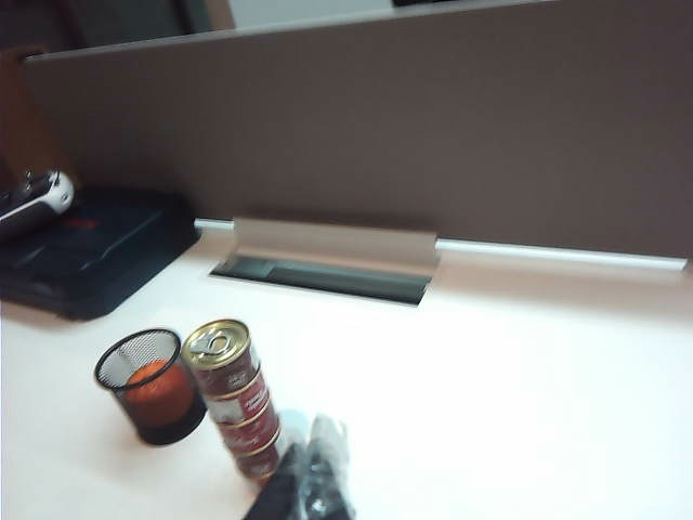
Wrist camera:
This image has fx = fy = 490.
From the lens, the can at column 218, row 352 is about 15.4 inches away.
The physical width of the can at column 218, row 352 comes out to 1.9 inches.
